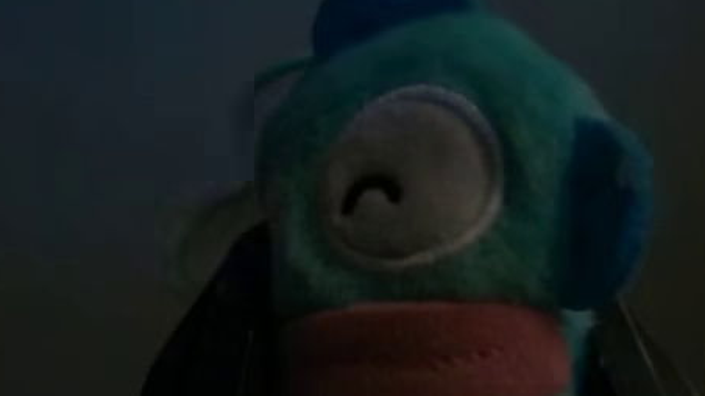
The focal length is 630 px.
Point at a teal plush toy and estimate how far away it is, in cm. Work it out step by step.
Pixel: (453, 190)
Endpoints: (273, 254), (638, 254)
Span in pixels = 638 - 273 = 365 px
Physical span ≈ 4.4 cm
Distance from the camera = focal length · physical span / span in pixels = 630 · 4.4 / 365 = 7.6 cm
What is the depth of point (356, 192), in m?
0.079
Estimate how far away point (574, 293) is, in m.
0.073
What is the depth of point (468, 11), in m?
0.089
